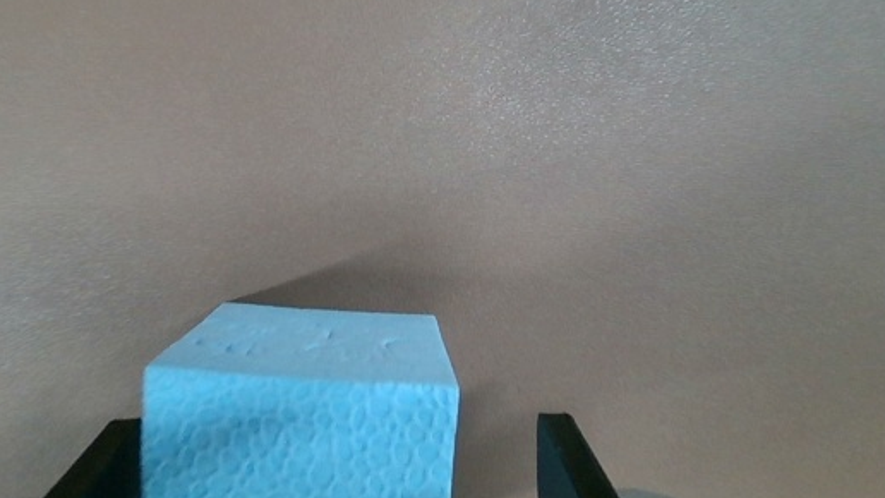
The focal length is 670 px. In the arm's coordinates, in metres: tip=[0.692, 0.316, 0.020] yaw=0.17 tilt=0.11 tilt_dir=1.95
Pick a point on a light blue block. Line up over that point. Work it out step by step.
Light blue block: pixel (301, 425)
Going straight down, the gripper lands at: (342, 428)
Offset right in the image ~ -0.004 m
Offset up in the image ~ 0.016 m
Image right, in the arm's axes = (cos(yaw), sin(yaw)) = (cos(0.17), sin(0.17)) = (0.986, 0.169)
Image up, in the arm's axes = (-sin(yaw), cos(yaw)) = (-0.169, 0.986)
Move = offset right * image right + offset up * image up = -0.004 * (0.986, 0.169) + 0.016 * (-0.169, 0.986) = (-0.007, 0.015) m
New position = tip + move = (0.692, 0.316) + (-0.007, 0.015) = (0.685, 0.331) m
Distance to move = sqrt((-0.007)**2 + 0.015**2) = 0.017 m
Lined up to begin with (within 0.02 m)? 0.017 < 0.02, so yes
